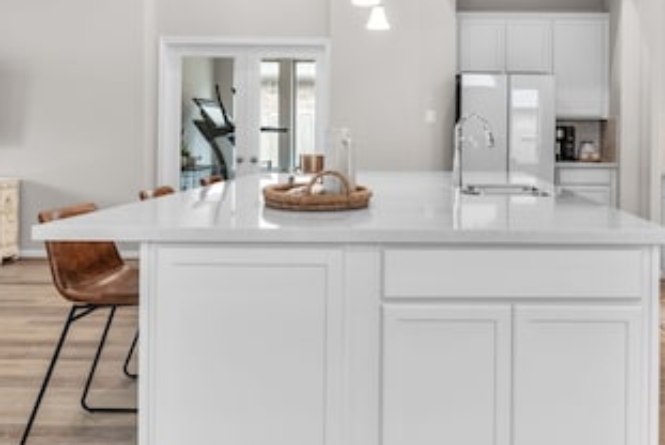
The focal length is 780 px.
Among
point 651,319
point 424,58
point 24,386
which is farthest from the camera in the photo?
point 424,58

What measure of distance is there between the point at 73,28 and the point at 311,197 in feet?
17.0

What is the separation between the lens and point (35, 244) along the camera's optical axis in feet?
23.5

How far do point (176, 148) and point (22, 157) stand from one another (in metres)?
1.29

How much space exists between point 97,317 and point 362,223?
9.76 ft

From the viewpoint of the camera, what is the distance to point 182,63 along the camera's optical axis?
277 inches

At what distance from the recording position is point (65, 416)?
3.19 meters

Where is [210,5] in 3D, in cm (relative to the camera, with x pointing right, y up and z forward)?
(-106, 192, 692)

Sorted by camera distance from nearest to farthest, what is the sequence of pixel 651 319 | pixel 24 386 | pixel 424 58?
pixel 651 319 < pixel 24 386 < pixel 424 58

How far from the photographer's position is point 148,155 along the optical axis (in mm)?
6948

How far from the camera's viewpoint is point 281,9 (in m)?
6.85

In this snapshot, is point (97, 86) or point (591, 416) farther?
point (97, 86)

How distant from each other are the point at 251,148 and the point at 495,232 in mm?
5277

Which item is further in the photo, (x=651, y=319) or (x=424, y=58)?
(x=424, y=58)

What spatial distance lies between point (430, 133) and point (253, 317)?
15.3 ft

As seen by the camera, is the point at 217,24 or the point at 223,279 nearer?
the point at 223,279

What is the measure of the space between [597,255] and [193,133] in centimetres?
548

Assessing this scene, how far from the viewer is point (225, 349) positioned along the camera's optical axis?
2201 mm

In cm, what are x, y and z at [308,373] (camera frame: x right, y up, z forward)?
(-6, -40, 218)

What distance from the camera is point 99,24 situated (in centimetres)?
683

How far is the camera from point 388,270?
2.11 meters

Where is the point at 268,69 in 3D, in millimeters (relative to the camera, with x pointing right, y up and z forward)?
(-562, 1371, 6992)

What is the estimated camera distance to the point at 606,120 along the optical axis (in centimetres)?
708
